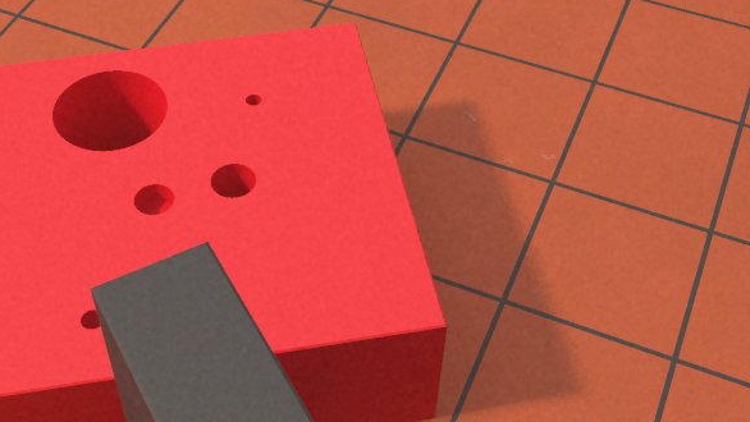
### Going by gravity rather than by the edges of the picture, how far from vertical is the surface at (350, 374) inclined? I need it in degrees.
0°

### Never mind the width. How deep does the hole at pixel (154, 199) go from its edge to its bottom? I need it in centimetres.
0.7 centimeters

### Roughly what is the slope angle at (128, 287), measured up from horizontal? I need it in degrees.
0°

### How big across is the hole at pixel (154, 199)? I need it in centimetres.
1.1 centimeters

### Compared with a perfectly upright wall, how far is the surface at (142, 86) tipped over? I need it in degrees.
0°

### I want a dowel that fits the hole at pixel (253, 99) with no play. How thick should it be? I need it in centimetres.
0.5 centimeters

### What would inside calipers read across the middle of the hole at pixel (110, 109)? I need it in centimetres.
3.4 centimeters

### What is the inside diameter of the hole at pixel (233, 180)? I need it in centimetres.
1.3 centimeters

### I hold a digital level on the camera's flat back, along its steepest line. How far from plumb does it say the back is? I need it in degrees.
50°

